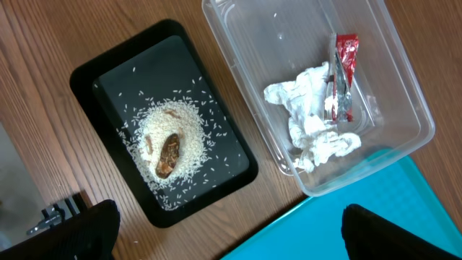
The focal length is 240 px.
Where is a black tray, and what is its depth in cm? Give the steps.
Position in the image: (157, 53)
Opposite edges: (119, 45), (207, 205)
Size in pixels = √((207 - 119)² + (205 - 45)²) = 183 px
Actual size ≈ 28.2 cm
Distance = focal length × actual size / size in pixels = 240 × 28.2 / 183 = 37.0 cm
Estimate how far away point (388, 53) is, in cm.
30.2
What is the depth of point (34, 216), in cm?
38.2
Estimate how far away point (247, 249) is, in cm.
39.8
